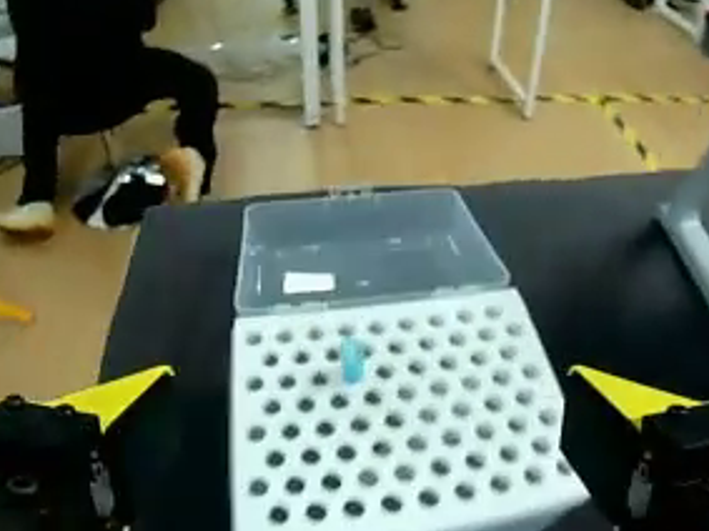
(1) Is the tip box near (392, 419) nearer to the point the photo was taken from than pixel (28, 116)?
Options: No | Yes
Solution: Yes
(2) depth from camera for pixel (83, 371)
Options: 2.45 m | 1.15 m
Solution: 1.15 m
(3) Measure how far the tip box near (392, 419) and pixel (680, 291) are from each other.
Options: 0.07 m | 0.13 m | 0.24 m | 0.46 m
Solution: 0.24 m
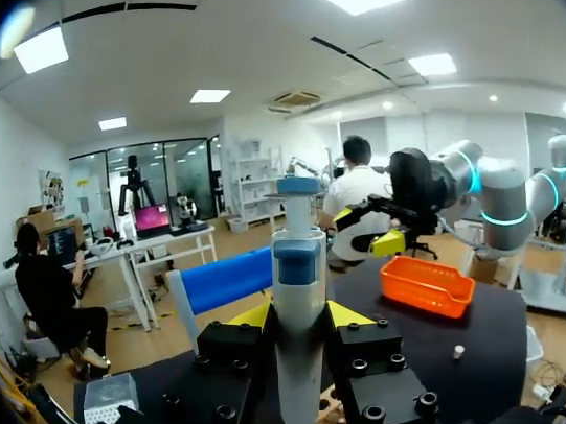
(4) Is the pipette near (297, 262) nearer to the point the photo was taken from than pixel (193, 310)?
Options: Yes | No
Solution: Yes
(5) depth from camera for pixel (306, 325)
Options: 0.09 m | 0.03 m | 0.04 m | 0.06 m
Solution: 0.09 m
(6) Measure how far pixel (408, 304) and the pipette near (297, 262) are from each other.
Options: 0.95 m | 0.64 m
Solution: 0.64 m
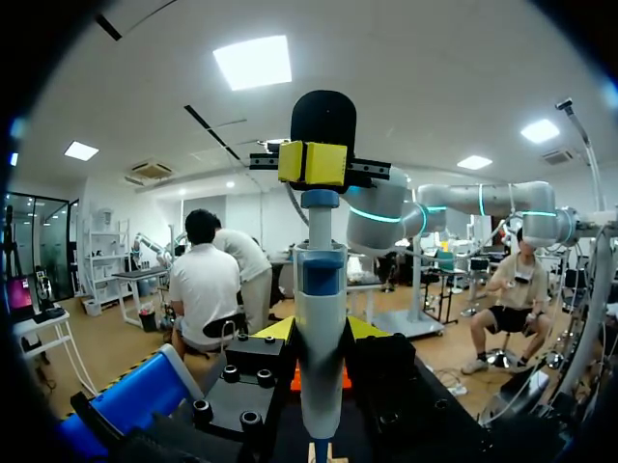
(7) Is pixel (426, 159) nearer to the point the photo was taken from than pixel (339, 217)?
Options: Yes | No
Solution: Yes
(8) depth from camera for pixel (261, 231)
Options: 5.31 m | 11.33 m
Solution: 5.31 m
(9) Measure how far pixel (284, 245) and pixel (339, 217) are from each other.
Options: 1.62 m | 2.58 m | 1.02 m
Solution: 1.62 m
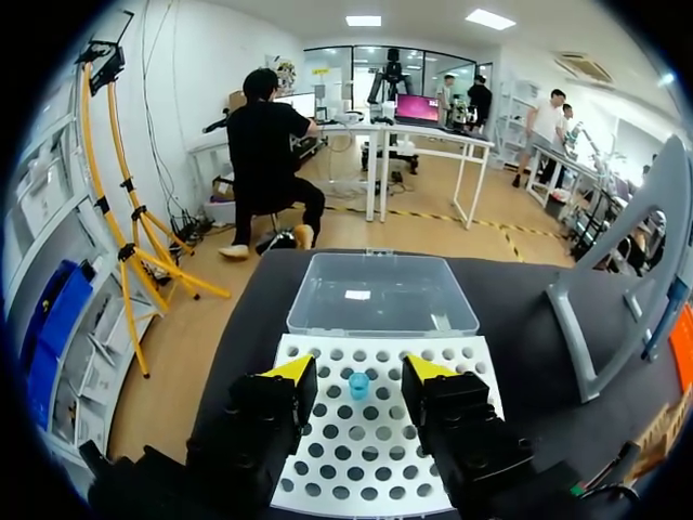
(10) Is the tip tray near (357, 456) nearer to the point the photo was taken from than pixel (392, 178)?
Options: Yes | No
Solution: Yes
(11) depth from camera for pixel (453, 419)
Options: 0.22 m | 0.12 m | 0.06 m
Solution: 0.06 m
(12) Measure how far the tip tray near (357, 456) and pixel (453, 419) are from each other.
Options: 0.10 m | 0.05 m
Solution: 0.05 m
